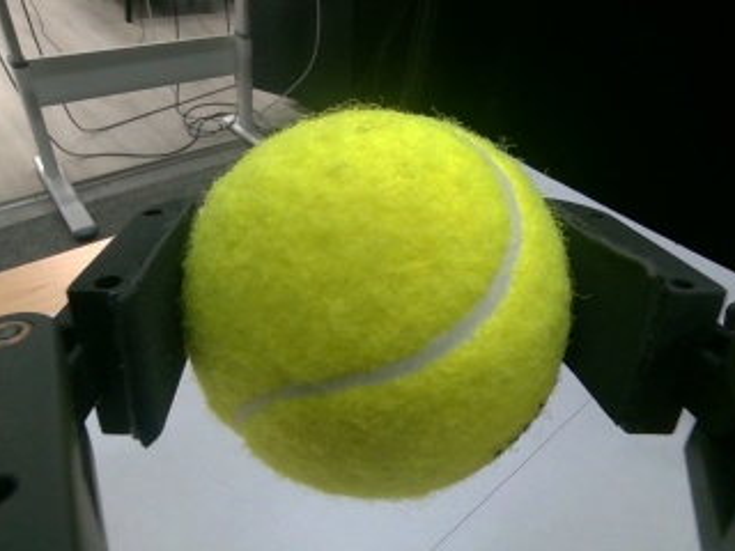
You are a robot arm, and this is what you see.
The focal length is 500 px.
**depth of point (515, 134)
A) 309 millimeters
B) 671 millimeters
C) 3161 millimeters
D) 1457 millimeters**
D)

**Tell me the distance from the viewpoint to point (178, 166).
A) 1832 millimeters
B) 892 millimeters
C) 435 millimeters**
A)

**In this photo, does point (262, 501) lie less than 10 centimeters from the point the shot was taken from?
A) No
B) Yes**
A)

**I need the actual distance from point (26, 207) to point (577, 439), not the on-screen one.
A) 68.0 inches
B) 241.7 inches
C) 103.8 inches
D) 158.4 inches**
A)

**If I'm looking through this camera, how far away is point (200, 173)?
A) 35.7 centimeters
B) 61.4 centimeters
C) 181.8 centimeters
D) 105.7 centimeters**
C)

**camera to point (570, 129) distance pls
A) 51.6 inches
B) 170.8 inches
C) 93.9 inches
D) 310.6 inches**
A)

